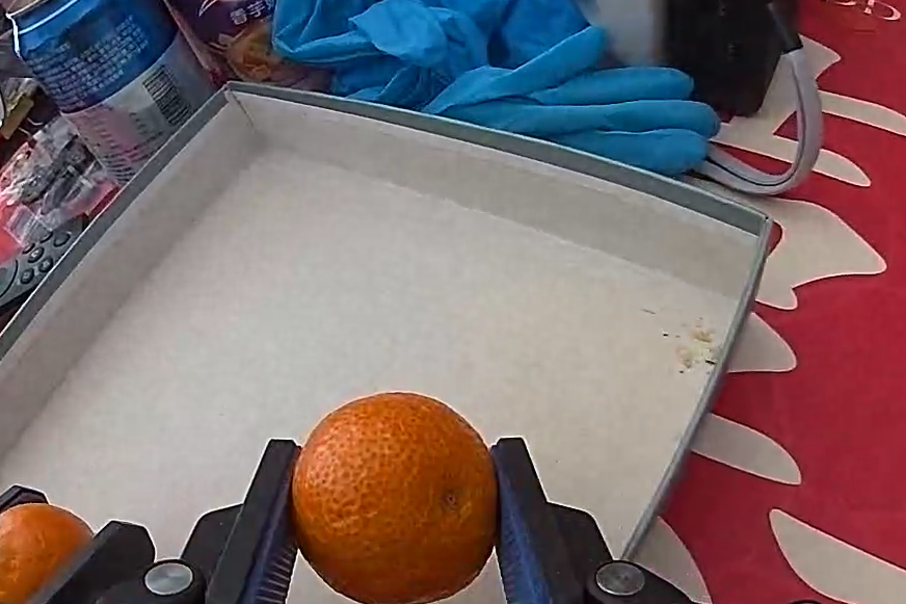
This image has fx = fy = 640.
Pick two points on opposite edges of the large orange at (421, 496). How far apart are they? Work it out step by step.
True size ≈ 3.4 cm
Endpoints: (291, 507), (496, 491)
Size in the image = sqrt((496 - 291)^2 + (507 - 491)^2) = 206 px
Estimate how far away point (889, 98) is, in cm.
18.7
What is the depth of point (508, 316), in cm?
18.1
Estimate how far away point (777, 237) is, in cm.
17.2
